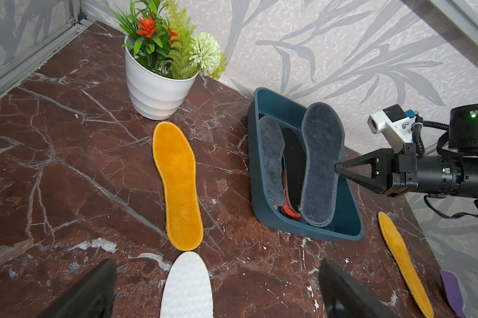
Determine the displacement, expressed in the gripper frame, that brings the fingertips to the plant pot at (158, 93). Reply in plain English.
104 millimetres to the left, 25 millimetres up and 289 millimetres forward, relative to the hand.
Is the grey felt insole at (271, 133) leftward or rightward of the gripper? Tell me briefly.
The answer is right.
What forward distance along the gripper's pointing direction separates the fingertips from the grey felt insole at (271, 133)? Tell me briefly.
408 millimetres forward.
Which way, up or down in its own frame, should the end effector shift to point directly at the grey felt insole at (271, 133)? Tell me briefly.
The gripper should go down.
